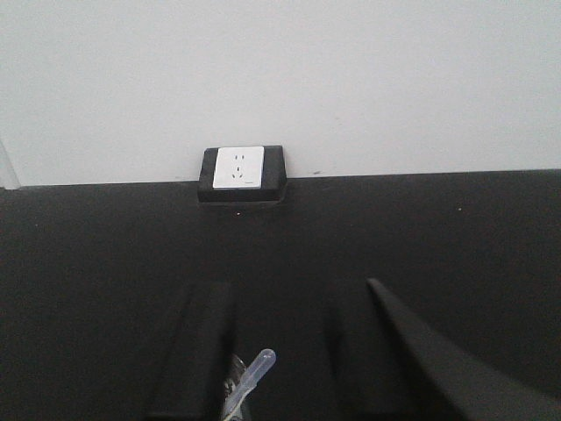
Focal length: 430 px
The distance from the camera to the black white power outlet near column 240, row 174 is 742 mm.
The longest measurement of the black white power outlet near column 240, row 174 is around 149 mm.
